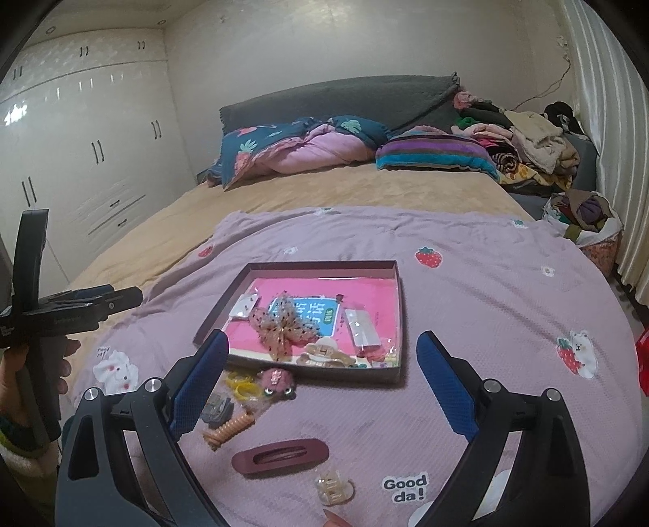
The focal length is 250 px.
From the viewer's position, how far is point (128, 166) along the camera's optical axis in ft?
5.72

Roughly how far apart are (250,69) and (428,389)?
2713mm

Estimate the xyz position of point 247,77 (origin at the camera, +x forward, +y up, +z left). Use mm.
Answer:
(1849, 1859, 733)

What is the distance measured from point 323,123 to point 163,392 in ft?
5.09

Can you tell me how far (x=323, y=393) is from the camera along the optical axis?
0.29 metres

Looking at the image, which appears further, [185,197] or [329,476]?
[185,197]

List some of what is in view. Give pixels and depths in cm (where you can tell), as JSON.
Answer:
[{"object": "maroon oval clip", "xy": [280, 455], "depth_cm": 21.3}, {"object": "pink frog clip", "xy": [277, 380], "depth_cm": 28.4}, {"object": "small clear clip", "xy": [333, 489]}, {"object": "shallow box", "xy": [396, 302]}, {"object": "quilt", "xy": [308, 146], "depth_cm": 127.5}, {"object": "clear packet", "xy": [361, 327]}]

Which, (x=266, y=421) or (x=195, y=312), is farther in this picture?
(x=195, y=312)

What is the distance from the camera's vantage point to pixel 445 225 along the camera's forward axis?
58.6 centimetres

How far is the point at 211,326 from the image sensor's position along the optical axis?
0.39 meters

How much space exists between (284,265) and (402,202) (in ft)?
1.56

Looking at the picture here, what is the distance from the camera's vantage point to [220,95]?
1.99 meters

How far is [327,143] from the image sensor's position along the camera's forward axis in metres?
1.25

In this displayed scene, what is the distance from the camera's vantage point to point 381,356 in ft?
1.05

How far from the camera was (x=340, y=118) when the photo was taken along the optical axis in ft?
4.08

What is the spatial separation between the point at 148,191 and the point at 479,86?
3.25 metres

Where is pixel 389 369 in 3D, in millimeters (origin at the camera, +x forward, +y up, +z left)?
(266, -121, -78)

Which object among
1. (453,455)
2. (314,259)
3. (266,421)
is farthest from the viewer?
(314,259)
